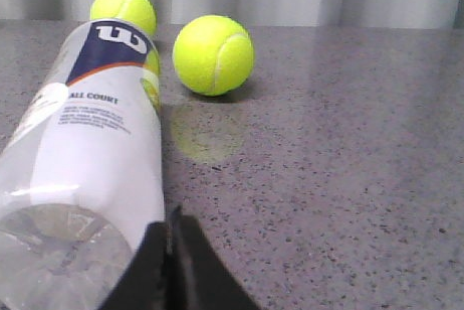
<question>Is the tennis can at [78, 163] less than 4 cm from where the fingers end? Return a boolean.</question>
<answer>false</answer>
